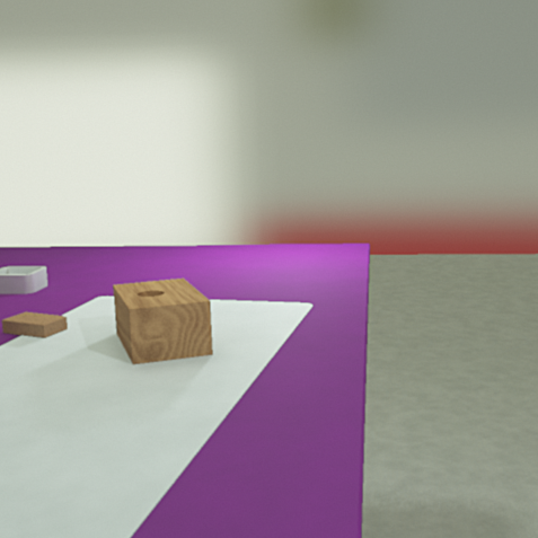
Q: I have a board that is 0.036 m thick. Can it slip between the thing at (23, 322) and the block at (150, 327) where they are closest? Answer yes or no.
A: Yes.
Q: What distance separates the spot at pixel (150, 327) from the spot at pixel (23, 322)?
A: 0.205 m.
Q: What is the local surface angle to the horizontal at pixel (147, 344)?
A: 90 deg.
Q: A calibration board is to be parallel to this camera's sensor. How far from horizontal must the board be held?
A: 79 deg.
